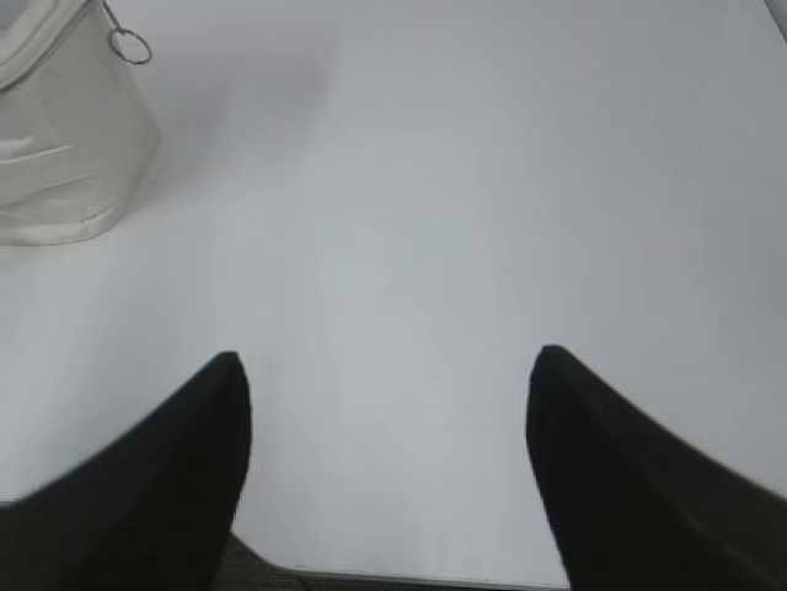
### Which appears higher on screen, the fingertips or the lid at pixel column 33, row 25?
The lid at pixel column 33, row 25 is higher in the image.

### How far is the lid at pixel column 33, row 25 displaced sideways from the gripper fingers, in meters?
That's 0.181 m to the left.

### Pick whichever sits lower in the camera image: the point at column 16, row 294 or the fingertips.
In the camera image, the fingertips appear lower than the point at column 16, row 294.

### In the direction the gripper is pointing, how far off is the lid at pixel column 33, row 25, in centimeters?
Close to 24.7 cm.

